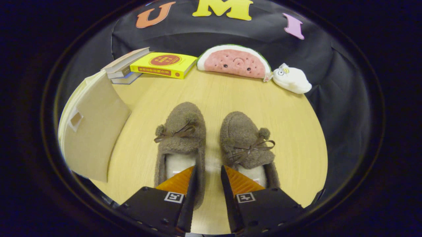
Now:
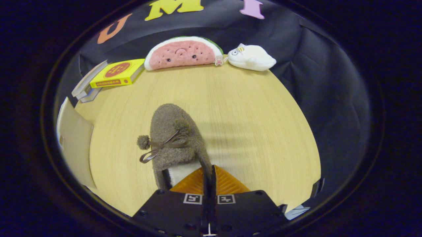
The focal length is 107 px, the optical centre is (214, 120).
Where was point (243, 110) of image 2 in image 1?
[286, 127]
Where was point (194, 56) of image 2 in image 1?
[248, 68]
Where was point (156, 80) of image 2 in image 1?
[212, 83]
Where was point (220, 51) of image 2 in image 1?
[269, 69]
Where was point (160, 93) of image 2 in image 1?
[220, 97]
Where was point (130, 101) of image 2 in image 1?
[185, 97]
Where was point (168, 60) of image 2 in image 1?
[224, 65]
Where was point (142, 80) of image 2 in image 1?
[194, 78]
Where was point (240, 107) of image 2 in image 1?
[284, 124]
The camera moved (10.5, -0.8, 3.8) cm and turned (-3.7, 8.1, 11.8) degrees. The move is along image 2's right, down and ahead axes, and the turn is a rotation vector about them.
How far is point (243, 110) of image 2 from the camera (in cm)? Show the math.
Same point in image 1: (286, 127)
Lens distortion: too large to triangulate
Estimated depth ≈ 25.4 cm
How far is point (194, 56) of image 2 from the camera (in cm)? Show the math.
Same point in image 1: (248, 68)
Lens distortion: too large to triangulate
Estimated depth ≈ 30.6 cm
